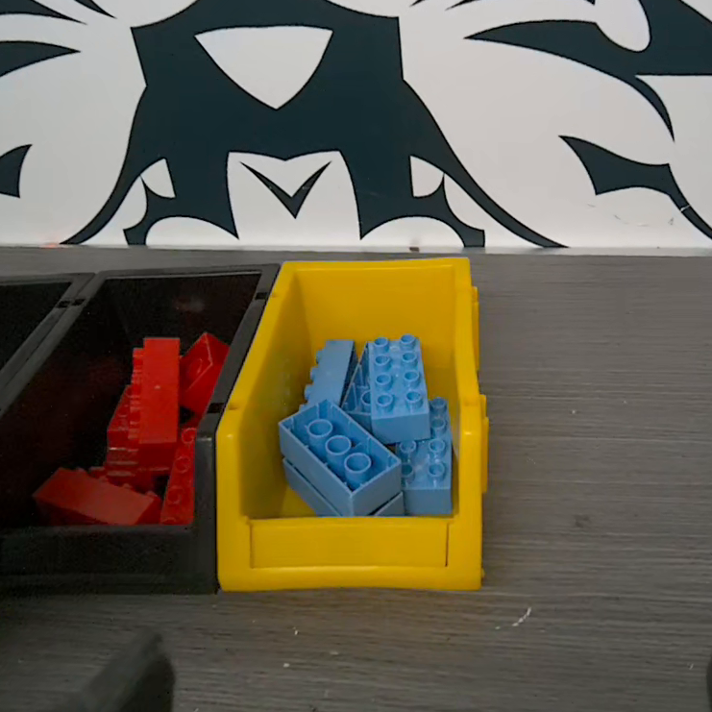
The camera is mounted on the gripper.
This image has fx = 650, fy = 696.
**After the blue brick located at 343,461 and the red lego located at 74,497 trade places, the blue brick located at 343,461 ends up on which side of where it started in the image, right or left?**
Left

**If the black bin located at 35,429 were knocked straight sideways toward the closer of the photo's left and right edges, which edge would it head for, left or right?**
Left

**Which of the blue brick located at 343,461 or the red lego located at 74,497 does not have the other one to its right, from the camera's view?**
The blue brick

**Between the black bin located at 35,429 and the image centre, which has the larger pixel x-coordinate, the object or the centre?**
The centre

